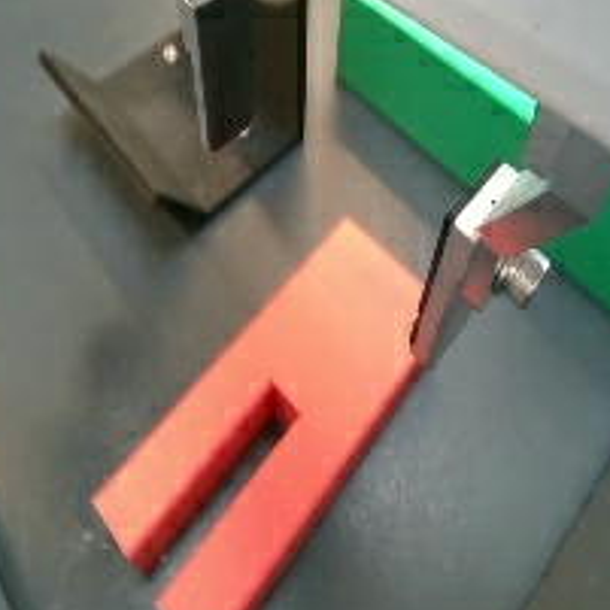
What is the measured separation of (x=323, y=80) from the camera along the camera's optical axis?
32.7cm

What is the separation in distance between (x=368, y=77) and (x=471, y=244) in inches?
8.71

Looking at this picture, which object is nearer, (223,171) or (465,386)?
(465,386)

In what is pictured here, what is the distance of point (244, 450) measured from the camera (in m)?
0.209

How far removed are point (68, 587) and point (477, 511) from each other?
17.1 cm

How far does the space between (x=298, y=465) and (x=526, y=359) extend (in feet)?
0.414

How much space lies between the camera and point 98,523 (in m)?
0.196

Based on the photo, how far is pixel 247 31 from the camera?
0.159 m

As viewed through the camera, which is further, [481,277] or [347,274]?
[347,274]

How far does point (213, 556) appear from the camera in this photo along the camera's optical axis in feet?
0.556

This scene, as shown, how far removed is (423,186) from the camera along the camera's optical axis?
0.939 ft

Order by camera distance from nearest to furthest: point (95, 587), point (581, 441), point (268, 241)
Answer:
point (95, 587) → point (581, 441) → point (268, 241)

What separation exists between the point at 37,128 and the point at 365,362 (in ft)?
0.796

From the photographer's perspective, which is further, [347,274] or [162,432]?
[347,274]

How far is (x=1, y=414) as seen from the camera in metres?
0.215

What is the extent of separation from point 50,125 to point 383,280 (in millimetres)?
229

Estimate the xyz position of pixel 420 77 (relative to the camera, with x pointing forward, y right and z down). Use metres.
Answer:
(0.275, 0.066, -0.098)

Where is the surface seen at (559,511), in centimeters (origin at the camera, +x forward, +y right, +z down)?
(20.5, 10.9, 6.6)

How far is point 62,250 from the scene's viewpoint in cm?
25.7

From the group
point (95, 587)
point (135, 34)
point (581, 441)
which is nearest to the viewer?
point (95, 587)

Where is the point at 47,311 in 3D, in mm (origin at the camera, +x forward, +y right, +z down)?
(240, -134, 2)

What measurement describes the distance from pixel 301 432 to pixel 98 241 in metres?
0.149

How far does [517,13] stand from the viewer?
63mm
